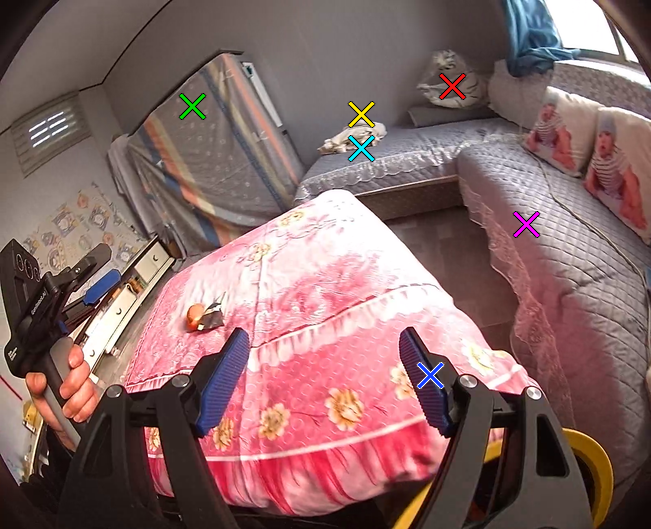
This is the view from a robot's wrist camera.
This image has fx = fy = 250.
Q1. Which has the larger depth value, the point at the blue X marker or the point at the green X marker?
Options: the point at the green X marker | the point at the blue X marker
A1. the point at the green X marker

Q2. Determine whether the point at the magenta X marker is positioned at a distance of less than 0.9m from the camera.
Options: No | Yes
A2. Yes

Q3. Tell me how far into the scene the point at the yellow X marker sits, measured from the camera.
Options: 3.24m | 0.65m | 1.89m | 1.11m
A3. 1.89m

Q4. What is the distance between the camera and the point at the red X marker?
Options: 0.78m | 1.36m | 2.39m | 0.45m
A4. 1.36m

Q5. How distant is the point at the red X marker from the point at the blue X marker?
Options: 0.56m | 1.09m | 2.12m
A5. 2.12m

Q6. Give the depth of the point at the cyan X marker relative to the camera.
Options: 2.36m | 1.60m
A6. 1.60m

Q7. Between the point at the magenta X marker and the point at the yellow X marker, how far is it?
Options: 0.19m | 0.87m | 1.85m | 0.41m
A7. 1.85m

